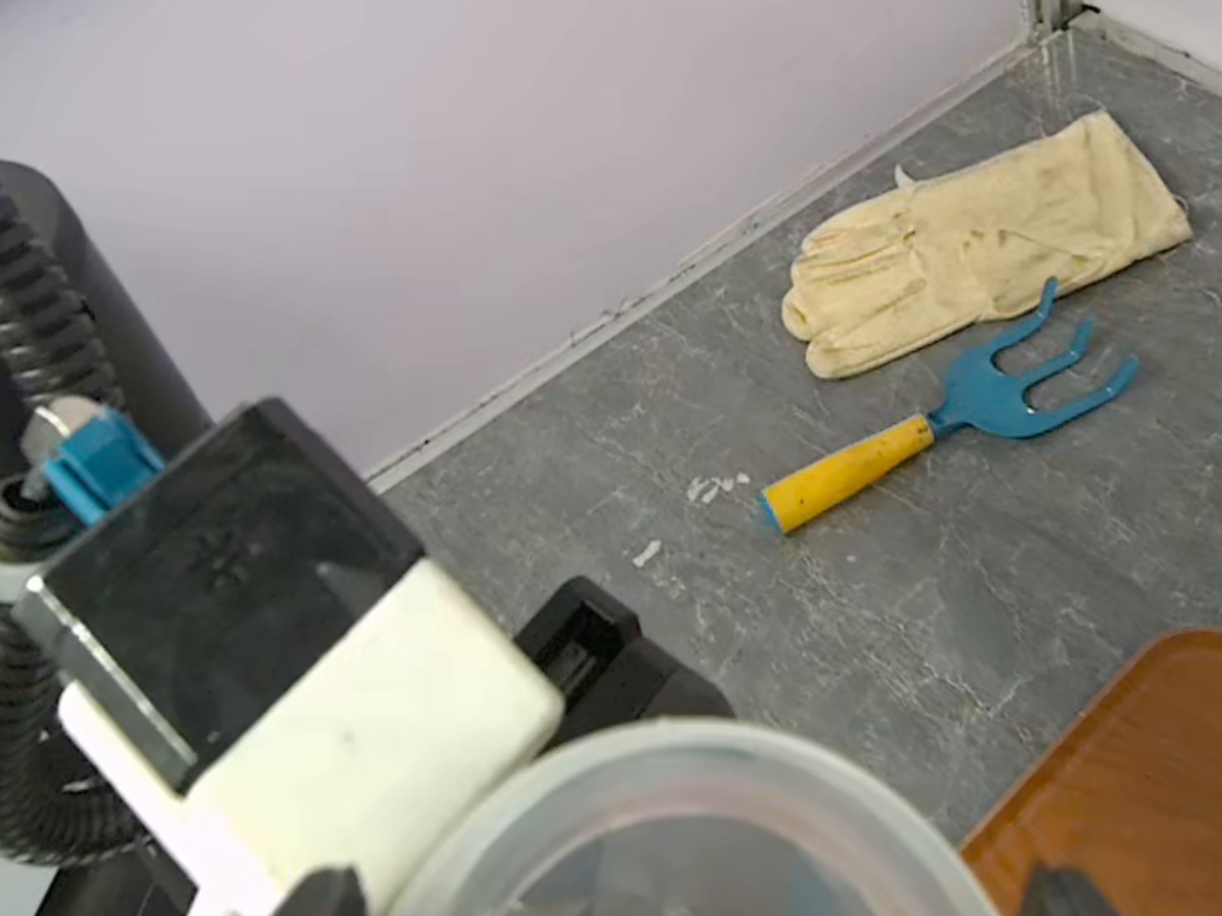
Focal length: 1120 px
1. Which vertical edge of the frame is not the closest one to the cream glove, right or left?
left
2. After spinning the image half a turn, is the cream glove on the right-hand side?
no
